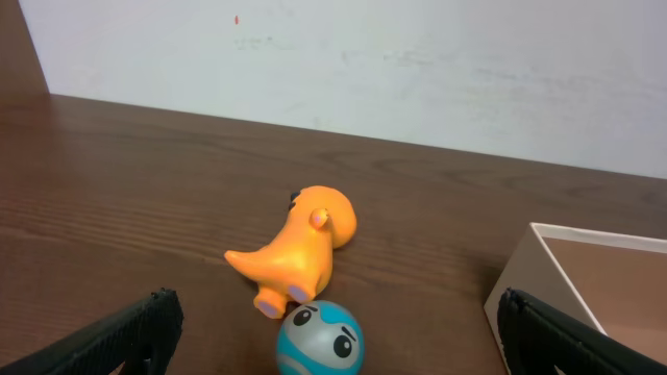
Question: How far is the surface at x=275, y=22 away from the surface at x=435, y=143? Report lengths in centimeters. Digits only.
Answer: 33.5

Question: Depth to the surface at x=328, y=104, please. Report lengths in centimeters. Digits only.
Answer: 58.4

Question: What distance is the surface at x=325, y=89 from the camera at? Report lengths in centimeters. Digits only.
Answer: 57.0

Question: What's the camera depth reading for the surface at x=413, y=242? Report lengths in centimeters. Digits only.
Answer: 38.4

